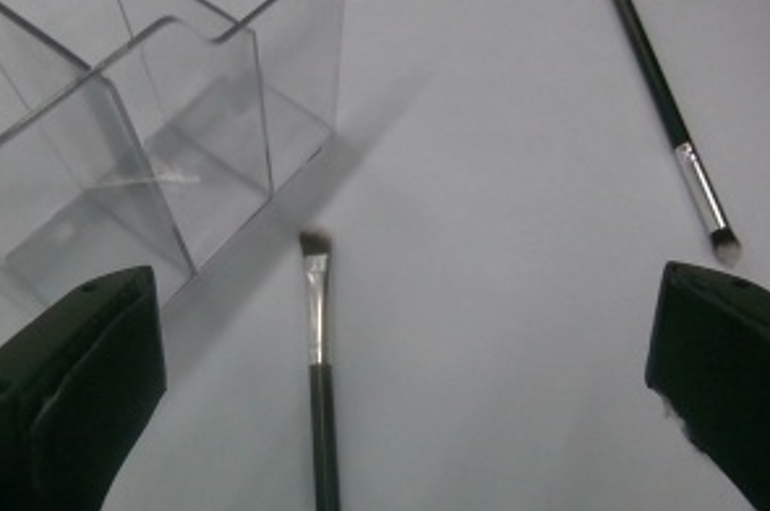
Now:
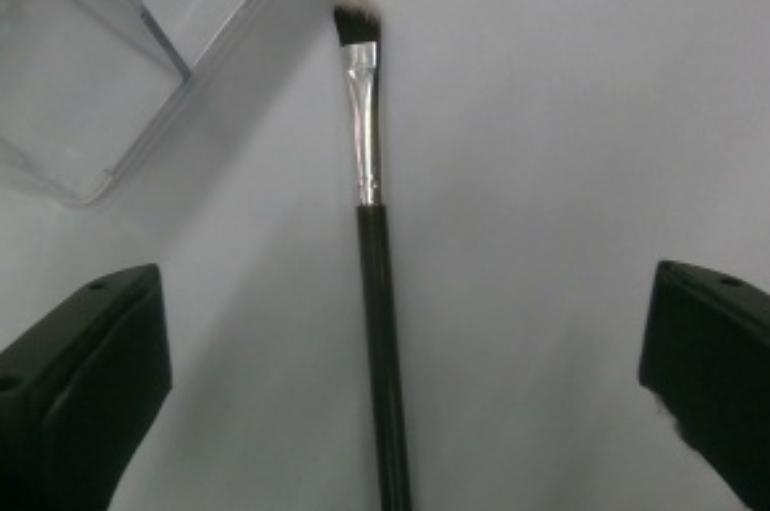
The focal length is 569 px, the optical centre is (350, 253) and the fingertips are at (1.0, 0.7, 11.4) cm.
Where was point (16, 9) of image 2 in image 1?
[82, 230]
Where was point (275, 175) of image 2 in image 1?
[249, 344]
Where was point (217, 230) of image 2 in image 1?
[203, 384]
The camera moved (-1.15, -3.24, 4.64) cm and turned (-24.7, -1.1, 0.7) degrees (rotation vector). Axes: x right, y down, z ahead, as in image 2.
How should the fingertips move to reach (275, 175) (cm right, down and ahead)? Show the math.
In image 1: (249, 344)
Lens distortion: small
Without the rotation = (249, 344) rotated by (24.7, 1.1, -0.7) degrees = (258, 95)
Disparity in y = 95 - 175 = -80 px
Pixels from centre = 95 - 253 = -158 px
Depth = (focal length · move down - pixels from centre · move ahead) / disparity = (569 · (-3.24) - (-158) · 4.64) / (-80) = (-1843.56 - (-733.12)) / (-80) = -1110.44 / (-80) = 13.9 cm
Right of the camera = (x - centre x) · depth / focal length = (275 - 350) · 13.9 / 569 = -1.8 cm
Down from the camera = (y - centre y) · depth / focal length = (175 - 253) · 13.9 / 569 = -1.9 cm
Offset = (right, down, depth) - fingertips = (-1.8, -1.9, 13.9) - (1.0, 0.7, 11.4) = (-2.8, -2.6, 2.5) cm
Would closing now pinch that exact spot? no
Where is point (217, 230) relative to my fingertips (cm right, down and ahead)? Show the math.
In image 1: (203, 384)
Lens distortion: small
Without the rotation = (203, 384) rotated by (24.7, 1.1, -0.7) degrees = (216, 136)
Disparity in y = 136 - 230 = -94 px
Pixels from centre = 136 - 253 = -117 px
Depth = (focal length · move down - pixels from centre · move ahead) / disparity = (569 · (-3.24) - (-117) · 4.64) / (-94) = (-1843.56 - (-542.88)) / (-94) = -1300.68 / (-94) = 13.8 cm
Right of the camera = (x - centre x) · depth / focal length = (217 - 350) · 13.8 / 569 = -3.2 cm
Down from the camera = (y - centre y) · depth / focal length = (230 - 253) · 13.8 / 569 = -0.6 cm
Offset = (right, down, depth) - fingertips = (-3.2, -0.6, 13.8) - (1.0, 0.7, 11.4) = (-4.2, -1.3, 2.4) cm
Would closing now pinch that exact spot? no
